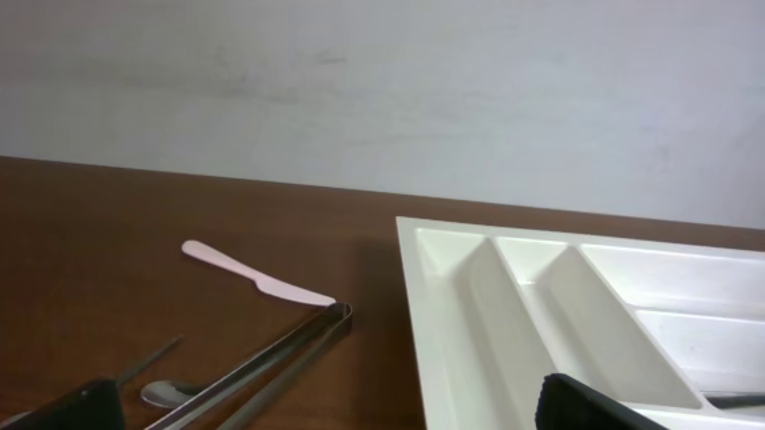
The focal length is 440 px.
How far in front of the tool tip does the metal utensil handle at [264, 398] sit along the gripper's axis, ignoring sideways offset in centimeters? Answer in JSON. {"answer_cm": 14.9}
left or right to line up w/ the metal utensil handle at [264, 398]? Answer in JSON. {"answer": "left"}
